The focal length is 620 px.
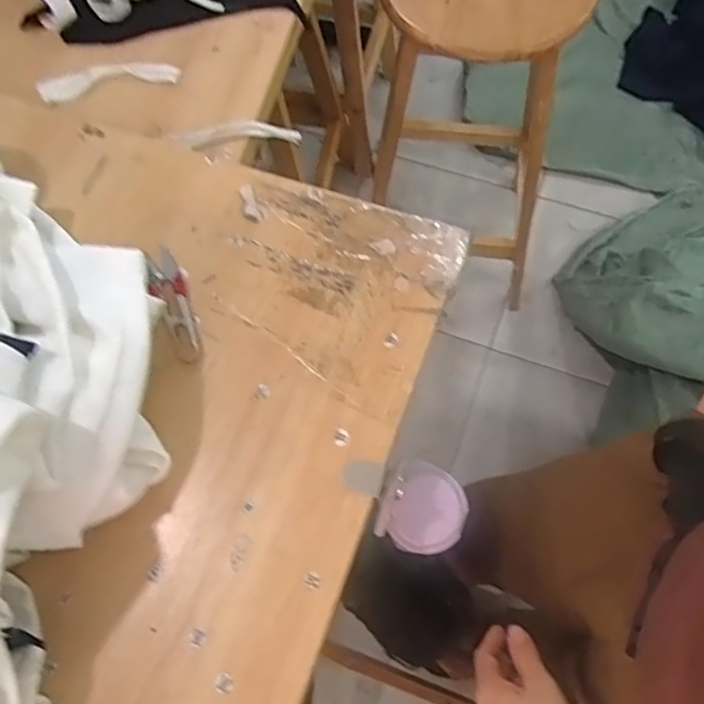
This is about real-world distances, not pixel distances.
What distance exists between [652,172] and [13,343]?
141.3 cm

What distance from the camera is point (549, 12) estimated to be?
0.77m

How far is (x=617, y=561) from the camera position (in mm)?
412

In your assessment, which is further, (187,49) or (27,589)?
(187,49)

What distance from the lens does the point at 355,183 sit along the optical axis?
1.43m

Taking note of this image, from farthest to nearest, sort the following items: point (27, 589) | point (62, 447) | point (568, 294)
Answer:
point (568, 294) → point (27, 589) → point (62, 447)

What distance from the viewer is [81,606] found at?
15.64 inches

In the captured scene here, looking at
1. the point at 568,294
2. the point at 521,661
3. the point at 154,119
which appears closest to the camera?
the point at 521,661

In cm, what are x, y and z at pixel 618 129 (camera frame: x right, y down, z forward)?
(62.6, -52.2, 145.8)

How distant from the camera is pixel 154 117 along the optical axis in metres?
0.59

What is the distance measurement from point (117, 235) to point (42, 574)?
257 mm

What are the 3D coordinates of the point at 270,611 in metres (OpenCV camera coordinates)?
(-0.051, 0.162, 0.388)

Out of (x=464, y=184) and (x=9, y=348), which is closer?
(x=9, y=348)

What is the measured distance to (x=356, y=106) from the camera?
4.149 feet

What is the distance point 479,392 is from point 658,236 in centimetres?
52.5

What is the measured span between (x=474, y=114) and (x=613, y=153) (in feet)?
1.08

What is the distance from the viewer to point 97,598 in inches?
15.66

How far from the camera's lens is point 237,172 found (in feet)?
1.68

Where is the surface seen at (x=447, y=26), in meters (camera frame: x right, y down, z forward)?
(0.119, -0.406, 0.774)

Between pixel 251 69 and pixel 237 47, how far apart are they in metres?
0.03

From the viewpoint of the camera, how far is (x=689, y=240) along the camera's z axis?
1.33 metres

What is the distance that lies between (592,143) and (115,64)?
3.798 feet

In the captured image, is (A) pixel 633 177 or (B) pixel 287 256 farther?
(A) pixel 633 177
